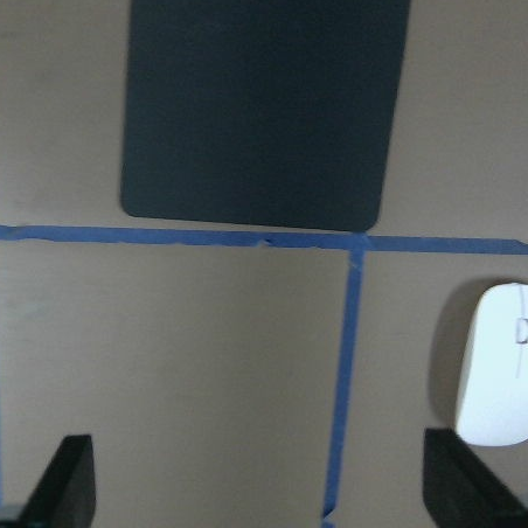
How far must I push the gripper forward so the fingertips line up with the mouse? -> 0.172 m.
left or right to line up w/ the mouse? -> Right.
